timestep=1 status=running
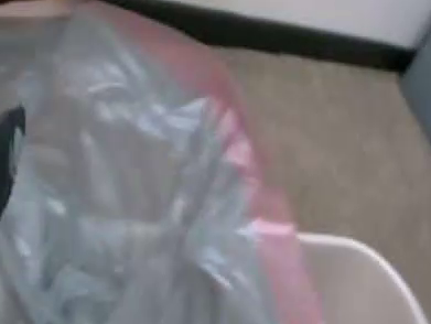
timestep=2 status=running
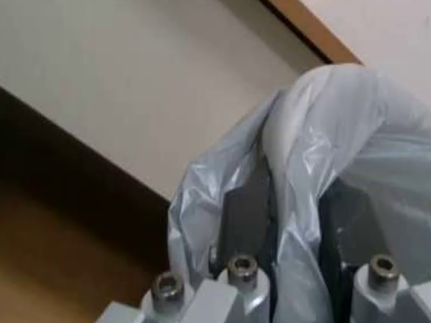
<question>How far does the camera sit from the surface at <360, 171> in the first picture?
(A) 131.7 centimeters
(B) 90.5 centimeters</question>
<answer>B</answer>
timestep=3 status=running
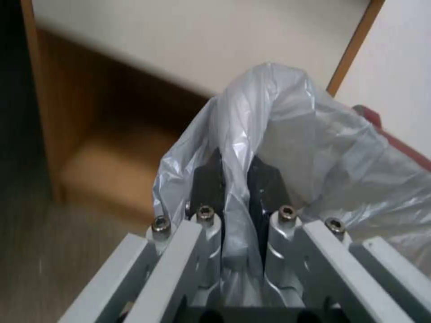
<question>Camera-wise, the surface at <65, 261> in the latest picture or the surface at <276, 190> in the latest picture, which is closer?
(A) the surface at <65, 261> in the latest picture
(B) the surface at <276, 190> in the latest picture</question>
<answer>B</answer>
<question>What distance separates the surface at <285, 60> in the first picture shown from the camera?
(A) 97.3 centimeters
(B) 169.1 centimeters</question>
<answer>A</answer>
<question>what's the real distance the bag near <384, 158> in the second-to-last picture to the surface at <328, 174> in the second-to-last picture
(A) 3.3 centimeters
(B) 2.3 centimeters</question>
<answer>A</answer>
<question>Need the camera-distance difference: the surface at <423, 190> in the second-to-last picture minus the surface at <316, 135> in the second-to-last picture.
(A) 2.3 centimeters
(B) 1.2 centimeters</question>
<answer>A</answer>
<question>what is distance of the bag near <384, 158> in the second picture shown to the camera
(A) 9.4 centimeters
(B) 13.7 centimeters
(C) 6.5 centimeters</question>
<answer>B</answer>
